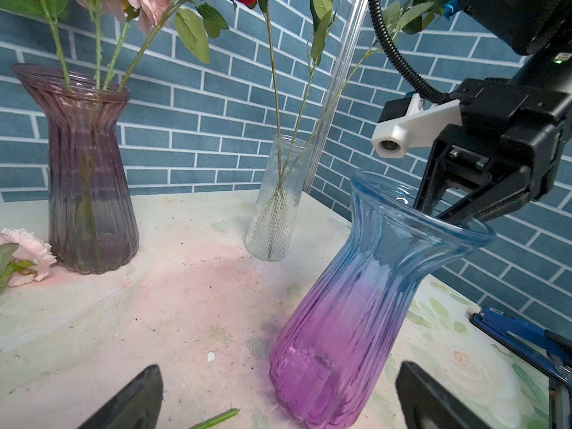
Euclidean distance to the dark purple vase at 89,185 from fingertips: 31.7 cm
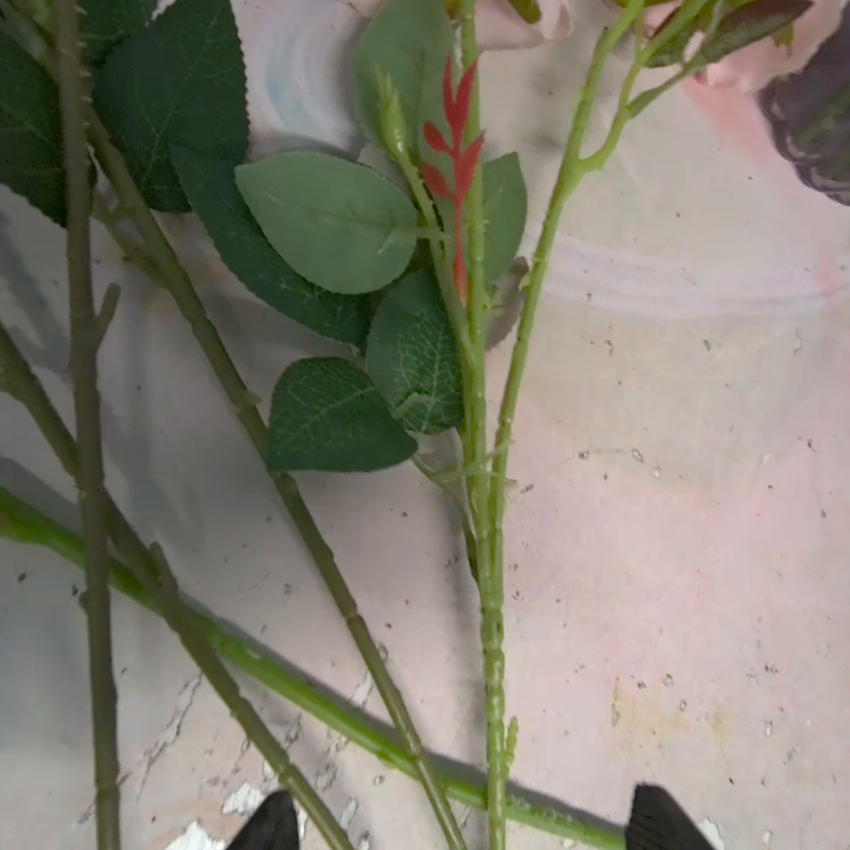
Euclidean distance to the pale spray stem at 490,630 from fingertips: 5.5 cm
